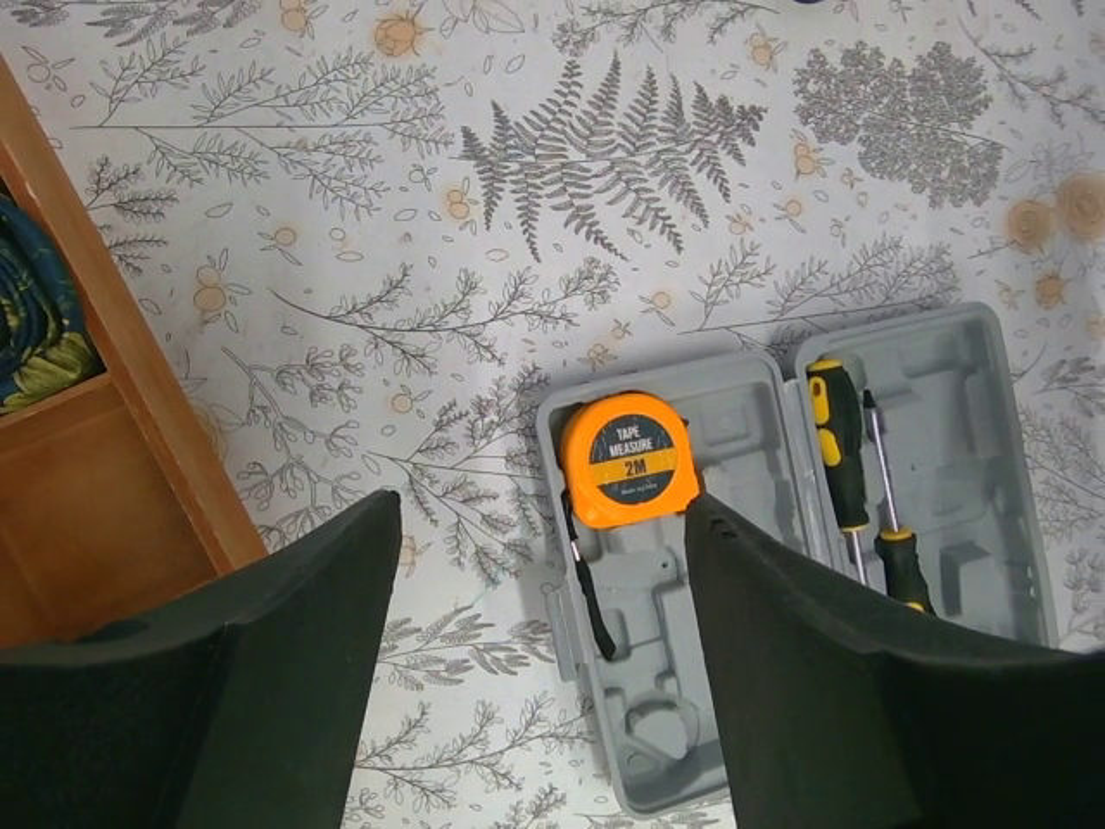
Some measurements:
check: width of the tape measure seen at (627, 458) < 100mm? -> Yep.
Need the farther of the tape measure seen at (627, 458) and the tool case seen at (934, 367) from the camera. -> I think the tool case.
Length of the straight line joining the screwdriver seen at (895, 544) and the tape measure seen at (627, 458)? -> Just about 148mm.
